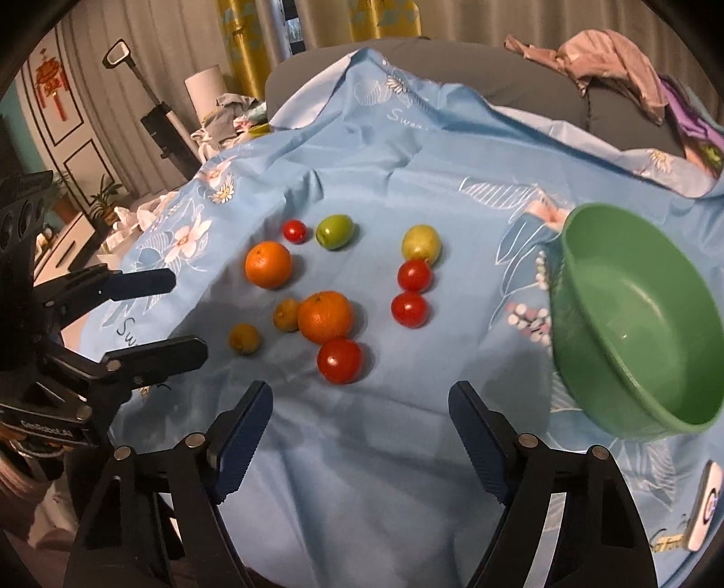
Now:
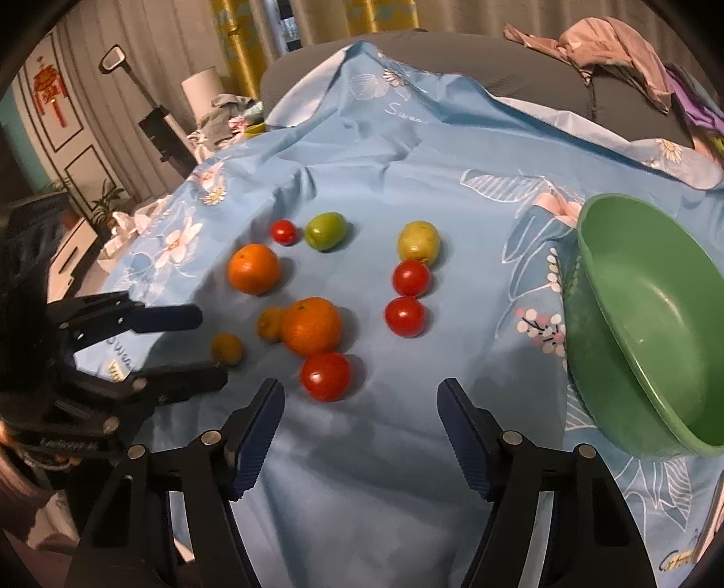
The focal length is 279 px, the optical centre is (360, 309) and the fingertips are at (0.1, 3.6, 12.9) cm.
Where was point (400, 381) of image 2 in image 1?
[406, 365]
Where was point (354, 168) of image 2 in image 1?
[359, 173]
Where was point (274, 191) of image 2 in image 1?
[285, 192]
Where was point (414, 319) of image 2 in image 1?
[418, 312]
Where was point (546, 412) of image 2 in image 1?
[533, 395]
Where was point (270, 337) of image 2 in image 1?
[286, 327]
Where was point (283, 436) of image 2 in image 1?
[301, 414]
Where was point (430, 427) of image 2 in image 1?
[432, 406]
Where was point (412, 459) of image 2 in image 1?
[418, 433]
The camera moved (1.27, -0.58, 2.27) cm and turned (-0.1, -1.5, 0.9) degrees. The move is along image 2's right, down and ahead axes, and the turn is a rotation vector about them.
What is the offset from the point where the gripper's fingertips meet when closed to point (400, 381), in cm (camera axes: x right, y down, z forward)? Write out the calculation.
Match in image 1: (406, 365)
Lens distortion: small
Corrected for the turn = (406, 365) rotated by (0.1, 1.5, -0.9) degrees = (414, 364)
Disparity in y = 364 - 381 = -17 px
Pixels from centre = 364 - 309 = 55 px
Depth = (focal length · move down - pixels from centre · move ahead) / disparity = (279 · (-0.58) - 55 · 2.27) / (-17) = (-161.82 - 124.85) / (-17) = -286.67 / (-17) = 16.9 cm
Right of the camera ≈ 2.5 cm
Down from the camera ≈ 4.5 cm
Offset = (right, down, depth) - fingertips = (2.5, 4.5, 16.9) - (0.1, 3.6, 12.9) = (2.4, 0.9, 4.0) cm
Between the fingers? no
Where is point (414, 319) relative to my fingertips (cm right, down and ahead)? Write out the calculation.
Match in image 1: (418, 312)
Lens distortion: small
Corrected for the turn = (418, 312) rotated by (0.1, 1.5, -0.9) degrees = (426, 311)
Disparity in x = 426 - 414 = 12 px
Pixels from centre = 426 - 360 = 66 px
Depth = (focal length · move right - pixels from centre · move ahead) / disparity = (279 · 1.27 - 66 · 2.27) / 12 = (354.33 - 149.82) / 12 = 204.51 / 12 = 17.0 cm
Right of the camera = (x - centre x) · depth / focal length = (414 - 360) · 17.0 / 279 = 3.3 cm
Down from the camera = (y - centre y) · depth / focal length = (319 - 309) · 17.0 / 279 = 0.6 cm
Offset = (right, down, depth) - fingertips = (3.3, 0.6, 17.0) - (0.1, 3.6, 12.9) = (3.2, -3.0, 4.1) cm
Between the fingers? no
